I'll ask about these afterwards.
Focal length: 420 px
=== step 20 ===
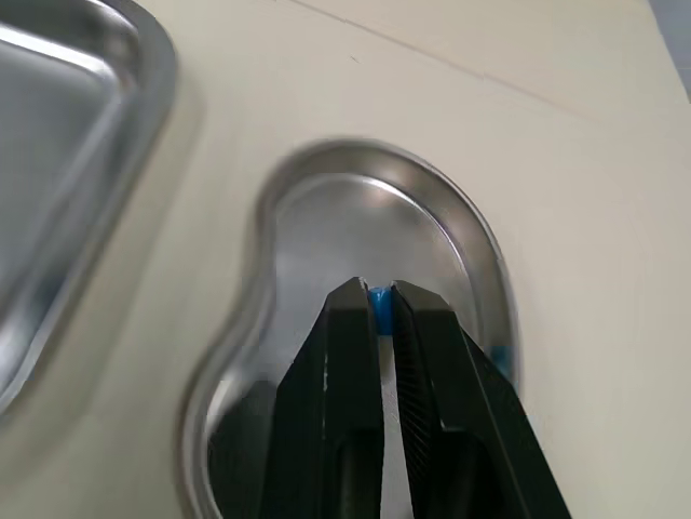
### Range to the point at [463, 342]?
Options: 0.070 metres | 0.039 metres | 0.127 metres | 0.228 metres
0.070 metres

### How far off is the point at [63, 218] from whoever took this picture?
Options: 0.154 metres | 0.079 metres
0.154 metres

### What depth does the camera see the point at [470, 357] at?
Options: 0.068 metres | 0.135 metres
0.068 metres

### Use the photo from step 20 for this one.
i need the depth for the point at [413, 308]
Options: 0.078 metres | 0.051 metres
0.078 metres

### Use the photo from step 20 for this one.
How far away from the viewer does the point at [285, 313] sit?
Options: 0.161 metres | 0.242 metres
0.161 metres

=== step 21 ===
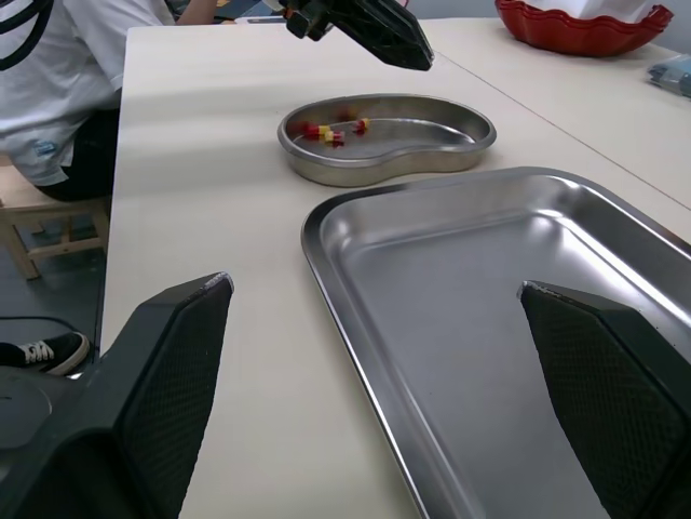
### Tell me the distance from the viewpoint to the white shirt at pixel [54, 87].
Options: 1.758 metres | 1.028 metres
1.028 metres

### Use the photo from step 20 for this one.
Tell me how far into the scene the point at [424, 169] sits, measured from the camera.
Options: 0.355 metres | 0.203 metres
0.203 metres

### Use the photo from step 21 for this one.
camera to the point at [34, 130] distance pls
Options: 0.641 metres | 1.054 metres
1.054 metres

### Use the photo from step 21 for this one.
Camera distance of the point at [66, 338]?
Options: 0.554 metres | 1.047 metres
1.047 metres

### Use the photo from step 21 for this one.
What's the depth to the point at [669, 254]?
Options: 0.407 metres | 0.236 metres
0.236 metres

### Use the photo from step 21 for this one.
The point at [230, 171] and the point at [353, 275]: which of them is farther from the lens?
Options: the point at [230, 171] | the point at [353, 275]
the point at [230, 171]

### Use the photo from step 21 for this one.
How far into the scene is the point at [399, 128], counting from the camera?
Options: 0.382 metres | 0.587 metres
0.382 metres

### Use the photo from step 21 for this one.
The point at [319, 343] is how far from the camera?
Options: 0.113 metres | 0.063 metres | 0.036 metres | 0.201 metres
0.201 metres

